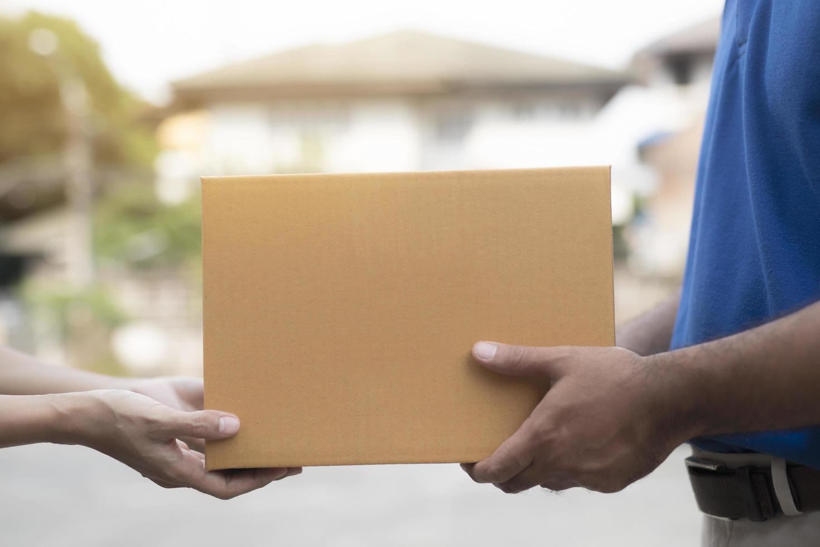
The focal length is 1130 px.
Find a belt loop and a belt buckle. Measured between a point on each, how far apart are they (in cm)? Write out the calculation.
Belt loop: at (783, 487), depth ≈ 80.9 cm
Belt buckle: at (707, 468), depth ≈ 85.4 cm
Difference in the image plane ≈ 4.3 cm
Depth difference = 85.4 - 80.9 = 4.5 cm
Straight-line distance = sqrt(difference in the image plane^2 + depth difference^2) = sqrt(4.3^2 + 4.5^2) = 6.2 cm
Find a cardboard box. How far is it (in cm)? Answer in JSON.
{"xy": [392, 308], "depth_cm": 82.9}
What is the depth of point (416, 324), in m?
0.83
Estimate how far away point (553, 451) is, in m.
0.80
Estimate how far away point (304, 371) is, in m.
0.83
